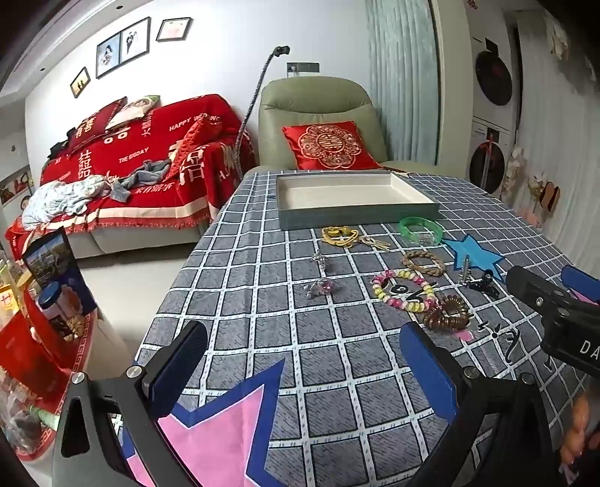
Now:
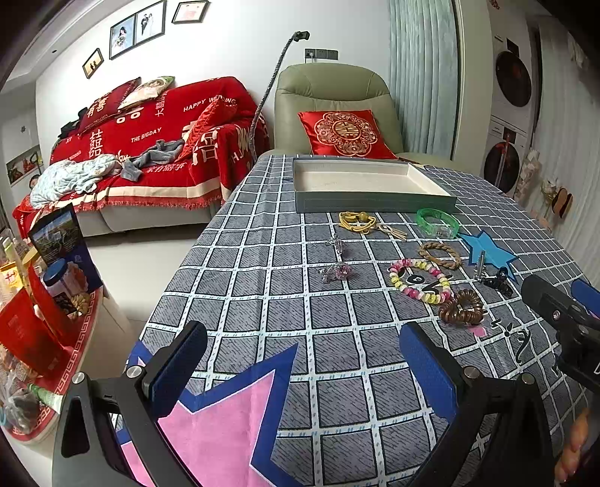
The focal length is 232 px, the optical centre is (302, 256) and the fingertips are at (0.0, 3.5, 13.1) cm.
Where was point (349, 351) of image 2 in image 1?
[334, 363]
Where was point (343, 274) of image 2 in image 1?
[326, 289]
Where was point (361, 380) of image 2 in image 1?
[347, 390]
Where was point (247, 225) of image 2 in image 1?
[233, 245]
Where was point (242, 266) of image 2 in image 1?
[229, 286]
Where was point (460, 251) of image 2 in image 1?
[444, 257]
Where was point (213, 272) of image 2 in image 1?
[202, 293]
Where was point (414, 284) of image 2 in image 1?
[398, 294]
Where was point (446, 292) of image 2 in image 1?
[430, 300]
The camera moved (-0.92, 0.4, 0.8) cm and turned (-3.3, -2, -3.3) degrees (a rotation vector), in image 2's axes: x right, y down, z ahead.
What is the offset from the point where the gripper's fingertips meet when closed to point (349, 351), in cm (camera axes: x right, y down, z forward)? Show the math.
In image 1: (334, 363)
Lens distortion: too large to triangulate
Depth ≈ 16.9 cm
Right of the camera ≈ 3.7 cm
Down from the camera ≈ 7.5 cm
From the fingertips = (right, down, depth) - fingertips = (3.7, 7.5, 16.9) - (0.0, 3.5, 13.1) = (3.7, 4.0, 3.8) cm
If I closed now, would that point be between the fingertips? no
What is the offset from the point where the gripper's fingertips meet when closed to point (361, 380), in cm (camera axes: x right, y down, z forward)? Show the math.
In image 1: (347, 390)
Lens distortion: too large to triangulate
Depth ≈ 14.8 cm
Right of the camera ≈ 4.3 cm
Down from the camera ≈ 9.1 cm
From the fingertips = (right, down, depth) - fingertips = (4.3, 9.1, 14.8) - (0.0, 3.5, 13.1) = (4.3, 5.6, 1.7) cm
If I closed now, would that point be between the fingertips? no
